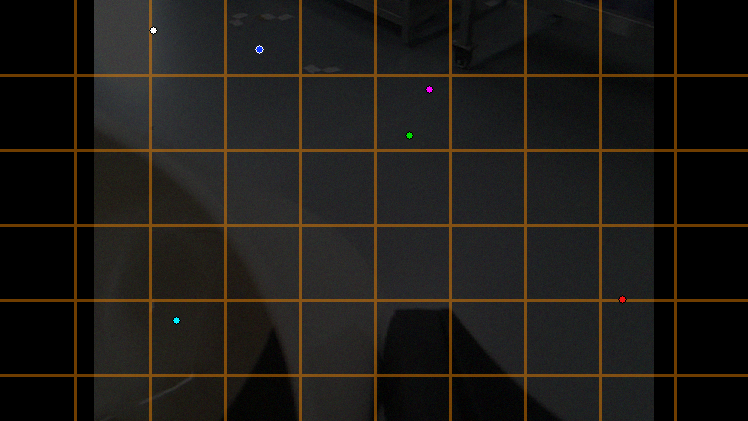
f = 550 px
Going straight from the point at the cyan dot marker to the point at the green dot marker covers 1.67 metres.
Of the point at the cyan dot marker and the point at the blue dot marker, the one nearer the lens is the point at the cyan dot marker.
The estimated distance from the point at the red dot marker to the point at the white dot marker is 2.13 metres.
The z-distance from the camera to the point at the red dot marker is 1.34 metres.
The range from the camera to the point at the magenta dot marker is 2.03 metres.
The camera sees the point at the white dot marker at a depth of 2.38 metres.
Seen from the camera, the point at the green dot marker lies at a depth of 1.82 metres.
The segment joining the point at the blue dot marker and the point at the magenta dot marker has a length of 0.75 metres.
